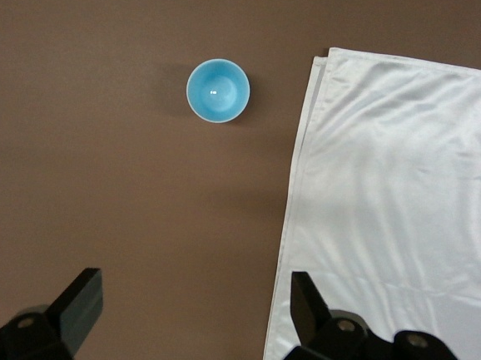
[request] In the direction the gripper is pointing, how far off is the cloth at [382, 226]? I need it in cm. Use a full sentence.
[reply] In the gripper's forward direction, the gap from the tips to the cloth measures 33.3 centimeters.
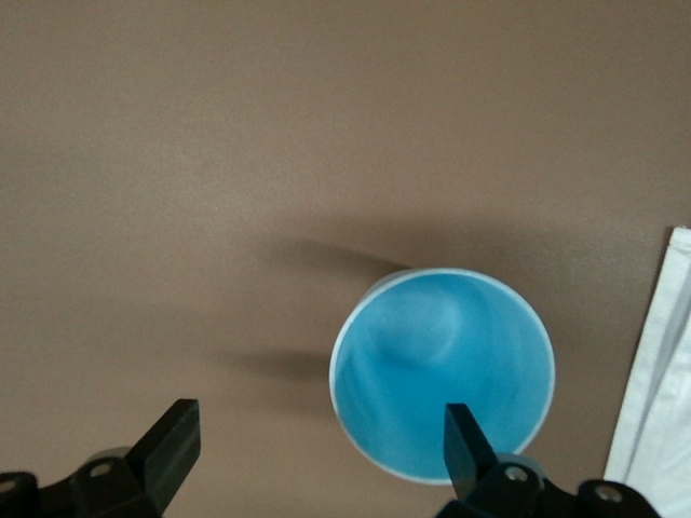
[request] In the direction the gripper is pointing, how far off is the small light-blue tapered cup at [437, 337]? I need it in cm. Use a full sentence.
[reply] In the gripper's forward direction, the gap from the tips to the small light-blue tapered cup measures 6.3 centimeters.
